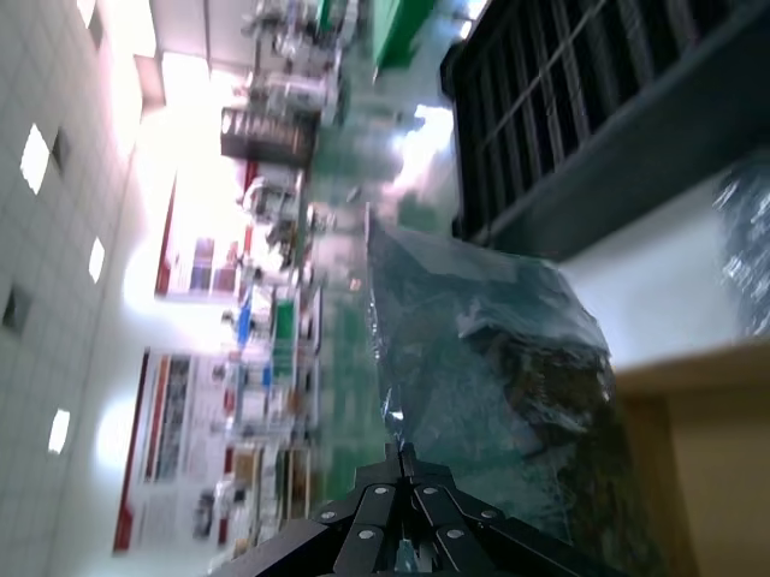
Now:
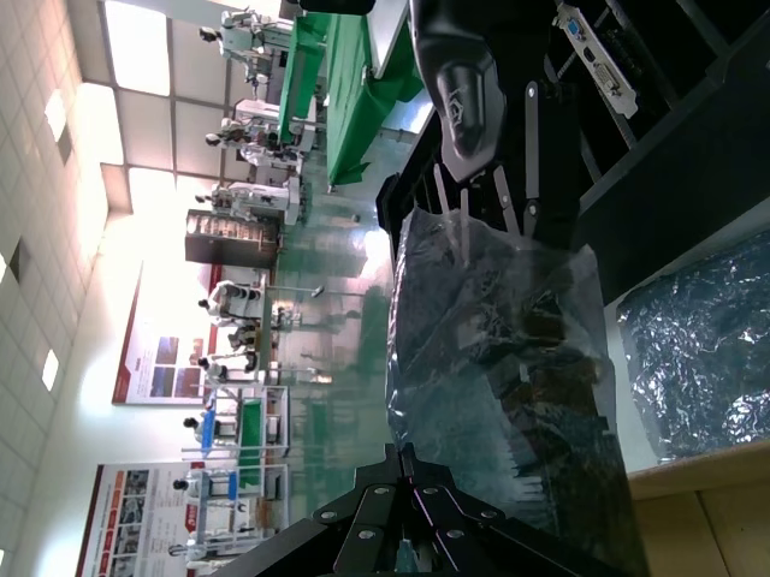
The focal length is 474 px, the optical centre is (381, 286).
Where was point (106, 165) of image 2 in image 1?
[139, 56]
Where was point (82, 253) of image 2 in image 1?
[119, 146]
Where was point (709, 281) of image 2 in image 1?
out of view
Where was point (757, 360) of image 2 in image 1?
out of view
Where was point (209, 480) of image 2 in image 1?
[245, 370]
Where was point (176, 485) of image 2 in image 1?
[215, 371]
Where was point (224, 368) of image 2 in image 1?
[258, 269]
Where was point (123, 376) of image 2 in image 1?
[163, 271]
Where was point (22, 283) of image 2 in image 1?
[64, 173]
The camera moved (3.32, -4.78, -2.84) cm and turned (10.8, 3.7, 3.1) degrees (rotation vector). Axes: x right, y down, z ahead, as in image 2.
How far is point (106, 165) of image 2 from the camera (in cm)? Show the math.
In image 1: (139, 56)
Lens distortion: small
Without the rotation = (139, 56) rotated by (-10.8, -3.7, -3.1) degrees = (108, 166)
Shift in x = 108 - 106 = 2 px, too small to triangulate
Depth ≈ 733.5 cm
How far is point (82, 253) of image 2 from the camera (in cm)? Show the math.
In image 1: (119, 146)
Lens distortion: small
Without the rotation = (119, 146) rotated by (-10.8, -3.7, -3.1) degrees = (83, 251)
Shift in y = 251 - 253 = -2 px, too small to triangulate
Depth ≈ 695.5 cm
